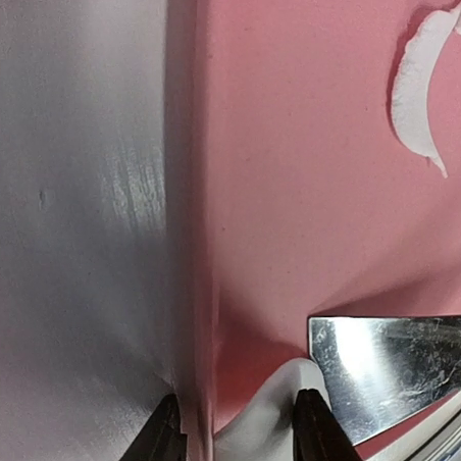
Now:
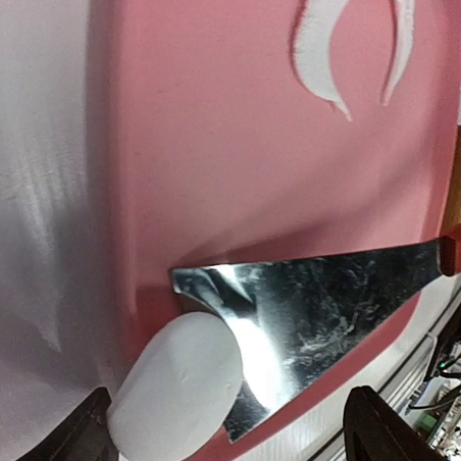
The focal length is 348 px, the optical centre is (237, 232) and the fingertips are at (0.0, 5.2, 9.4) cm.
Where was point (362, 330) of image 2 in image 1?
[455, 384]
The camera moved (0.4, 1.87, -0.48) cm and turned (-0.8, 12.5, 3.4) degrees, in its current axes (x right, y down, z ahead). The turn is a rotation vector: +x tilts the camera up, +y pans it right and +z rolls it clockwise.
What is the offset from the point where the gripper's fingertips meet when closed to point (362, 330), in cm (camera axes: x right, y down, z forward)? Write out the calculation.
In image 1: (455, 384)
Lens distortion: too large to triangulate
Estimated depth ≈ 14.3 cm
Right of the camera ≈ 5.5 cm
Down from the camera ≈ 4.4 cm
Offset = (right, down, depth) − fingertips = (5.5, 4.4, 14.3) − (0.0, 5.2, 9.4) = (5.5, -0.8, 4.9) cm
Between the fingers? no
